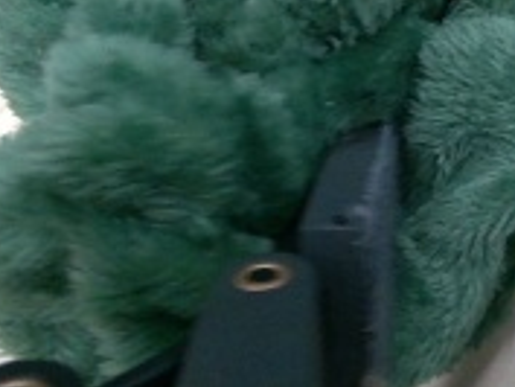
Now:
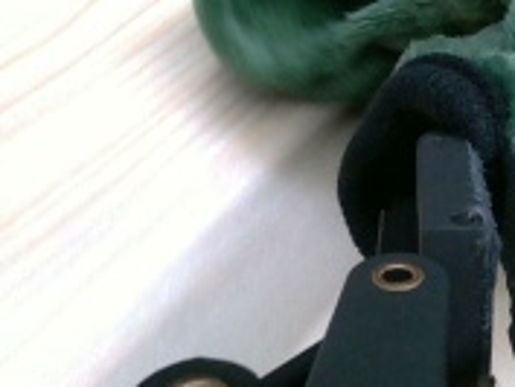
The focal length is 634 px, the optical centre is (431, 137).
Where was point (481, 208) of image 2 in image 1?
on the gripper
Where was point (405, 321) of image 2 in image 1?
on the gripper
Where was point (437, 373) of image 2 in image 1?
on the gripper
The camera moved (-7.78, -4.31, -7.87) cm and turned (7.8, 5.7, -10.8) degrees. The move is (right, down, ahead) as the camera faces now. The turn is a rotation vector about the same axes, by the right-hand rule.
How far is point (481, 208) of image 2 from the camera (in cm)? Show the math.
Match in image 1: it moves with the camera, so can't triangulate
Depth by eye: about 8.3 cm
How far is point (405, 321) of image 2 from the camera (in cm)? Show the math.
Match in image 1: it moves with the camera, so can't triangulate
Depth by eye: about 6.4 cm
